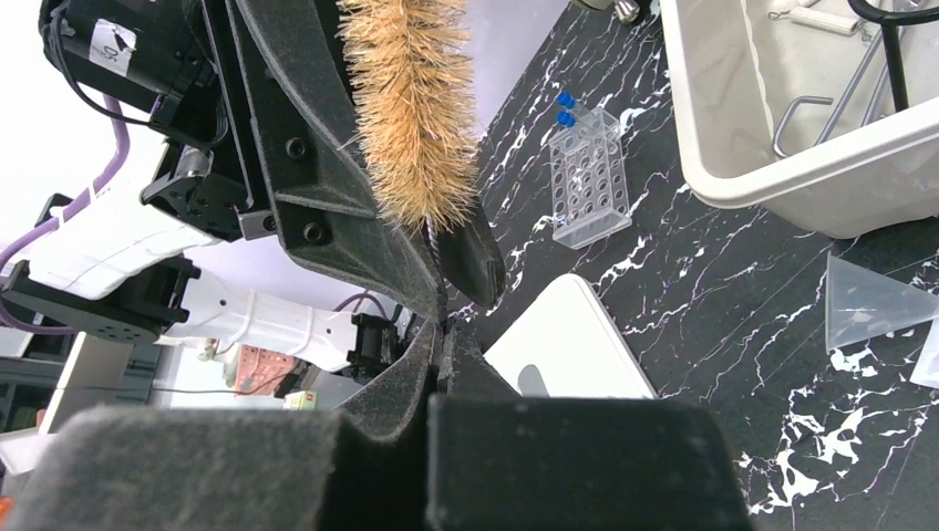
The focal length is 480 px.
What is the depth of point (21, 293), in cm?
36.2
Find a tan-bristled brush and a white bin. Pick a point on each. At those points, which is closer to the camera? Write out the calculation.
Tan-bristled brush: at (409, 69), depth ≈ 9.6 cm
White bin: at (855, 185), depth ≈ 23.6 cm
Compare the depths: 9.6 < 23.6
Closer to the camera: tan-bristled brush
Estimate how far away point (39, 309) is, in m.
0.384
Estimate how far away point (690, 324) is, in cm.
39.4
